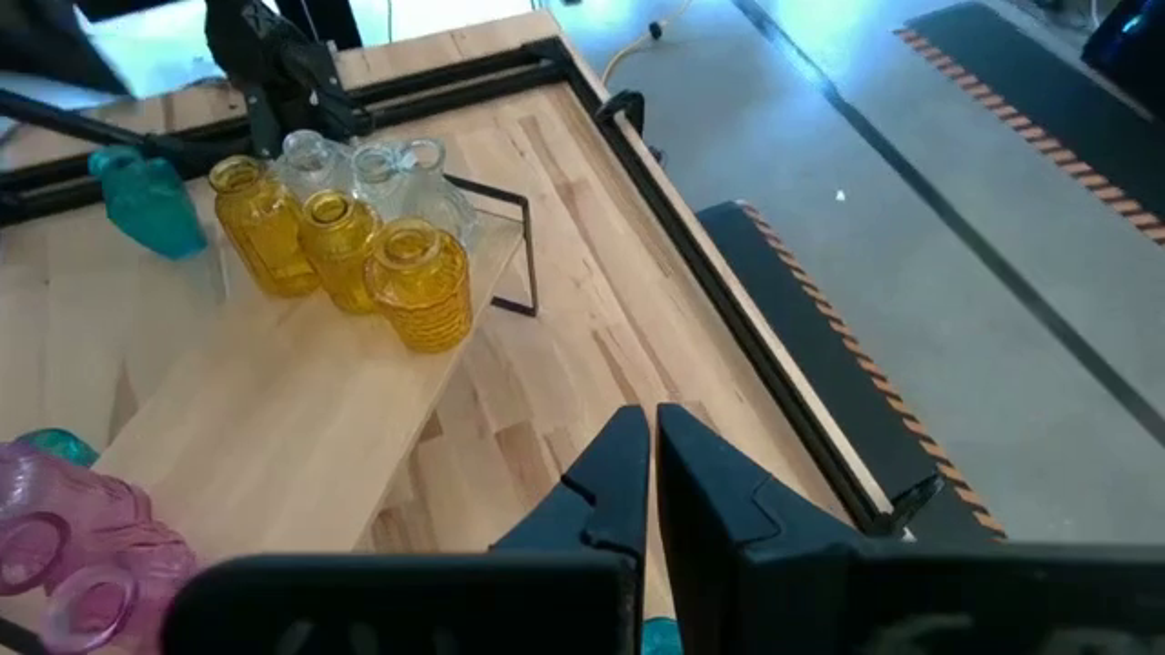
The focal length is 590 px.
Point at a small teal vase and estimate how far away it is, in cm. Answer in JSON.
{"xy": [151, 211], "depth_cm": 61.2}
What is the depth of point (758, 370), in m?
0.620
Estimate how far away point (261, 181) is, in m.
0.411
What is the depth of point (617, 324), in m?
0.649
